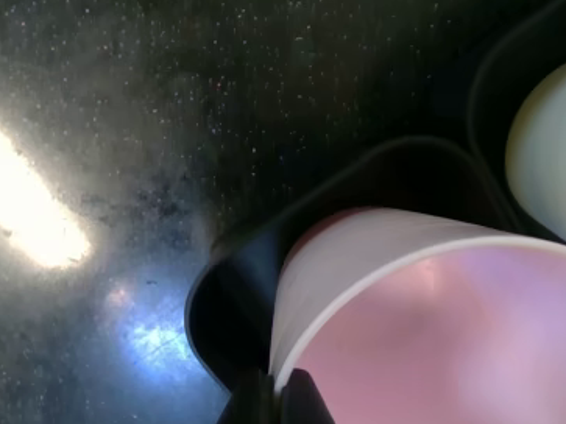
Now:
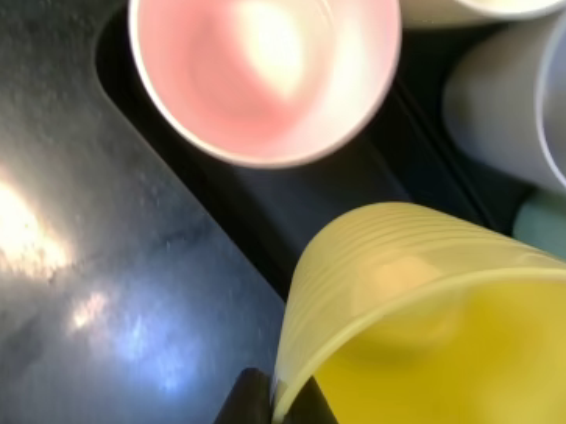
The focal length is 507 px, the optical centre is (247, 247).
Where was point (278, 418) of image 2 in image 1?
on the gripper
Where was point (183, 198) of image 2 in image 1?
hidden
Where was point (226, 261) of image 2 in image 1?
out of view
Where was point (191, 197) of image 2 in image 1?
hidden
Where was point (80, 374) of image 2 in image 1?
out of view
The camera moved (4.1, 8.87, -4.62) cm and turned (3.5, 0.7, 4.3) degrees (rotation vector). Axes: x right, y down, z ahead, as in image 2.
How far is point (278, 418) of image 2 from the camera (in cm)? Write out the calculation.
Same point in image 1: it moves with the camera, so can't triangulate
Estimated depth ≈ 7.8 cm
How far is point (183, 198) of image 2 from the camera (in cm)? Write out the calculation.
Same point in image 1: hidden, so can't triangulate
Estimated depth ≈ 23.2 cm
